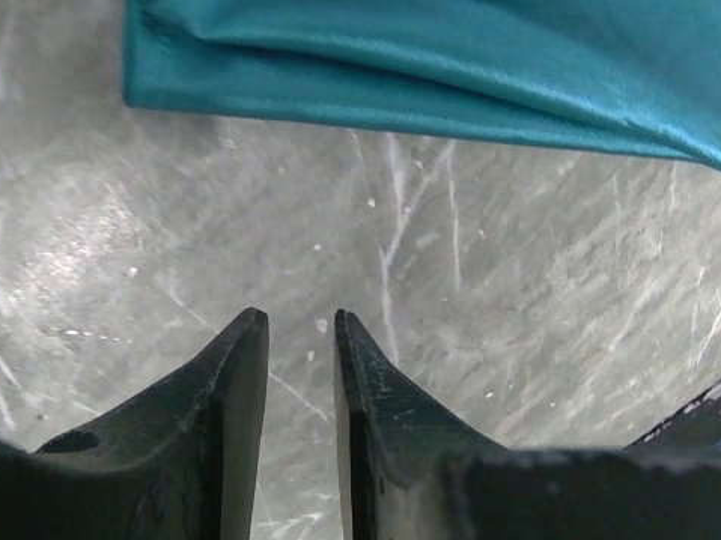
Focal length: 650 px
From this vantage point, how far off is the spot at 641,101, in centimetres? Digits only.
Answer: 22
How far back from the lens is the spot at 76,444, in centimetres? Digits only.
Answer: 7
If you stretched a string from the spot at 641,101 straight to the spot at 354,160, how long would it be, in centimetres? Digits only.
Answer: 10
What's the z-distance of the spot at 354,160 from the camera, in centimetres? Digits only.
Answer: 20
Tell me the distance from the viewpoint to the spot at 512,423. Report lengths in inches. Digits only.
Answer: 12
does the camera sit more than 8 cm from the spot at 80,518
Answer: No
